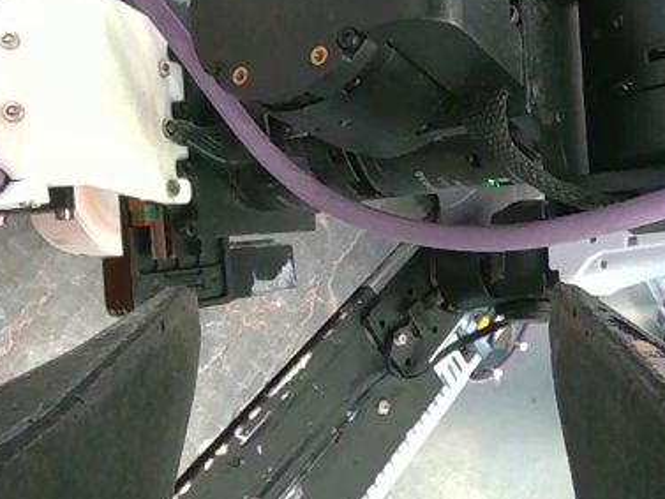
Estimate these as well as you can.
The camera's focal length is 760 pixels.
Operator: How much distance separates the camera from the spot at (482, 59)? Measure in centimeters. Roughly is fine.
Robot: 17
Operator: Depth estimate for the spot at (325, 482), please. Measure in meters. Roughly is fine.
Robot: 0.56
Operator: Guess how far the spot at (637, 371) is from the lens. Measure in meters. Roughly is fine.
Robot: 0.10
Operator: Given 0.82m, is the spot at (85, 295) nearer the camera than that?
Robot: yes
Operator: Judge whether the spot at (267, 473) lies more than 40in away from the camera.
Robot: no
